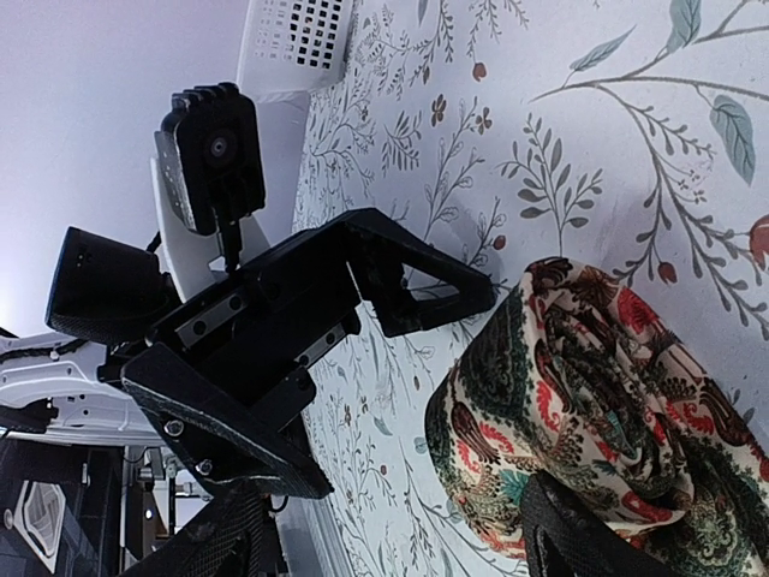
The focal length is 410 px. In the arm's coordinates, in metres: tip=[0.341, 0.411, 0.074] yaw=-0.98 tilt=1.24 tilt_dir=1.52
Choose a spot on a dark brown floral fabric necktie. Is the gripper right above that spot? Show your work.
Dark brown floral fabric necktie: pixel (574, 385)
Where the gripper would land: (464, 481)
Gap right in the picture ≈ 0.034 m
Gap up in the picture ≈ 0.028 m
Picture right, in the arm's axes = (cos(yaw), sin(yaw)) = (cos(-0.98), sin(-0.98)) = (0.557, -0.830)
Picture up, in the arm's axes = (-sin(yaw), cos(yaw)) = (0.830, 0.557)
Move = gap right · picture right + gap up · picture up = 0.034 · (0.557, -0.830) + 0.028 · (0.830, 0.557) = (0.042, -0.013) m
New position = tip + move = (0.341, 0.411) + (0.042, -0.013) = (0.383, 0.398) m
Distance to move = √(0.042² + (-0.013)²) = 0.044 m
Lined up (within 0.02 m)? 0.044 ≥ 0.02, so no
